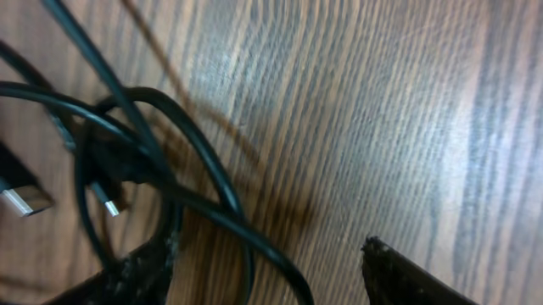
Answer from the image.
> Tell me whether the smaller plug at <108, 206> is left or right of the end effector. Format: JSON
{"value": "left"}
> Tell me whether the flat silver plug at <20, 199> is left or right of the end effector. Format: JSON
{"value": "left"}
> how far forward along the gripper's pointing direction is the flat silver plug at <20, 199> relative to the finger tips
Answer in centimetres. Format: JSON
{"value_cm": 2.4}
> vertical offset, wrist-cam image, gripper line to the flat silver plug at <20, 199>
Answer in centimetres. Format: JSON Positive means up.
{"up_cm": 0.3}
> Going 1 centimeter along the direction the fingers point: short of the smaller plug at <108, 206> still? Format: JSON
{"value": true}
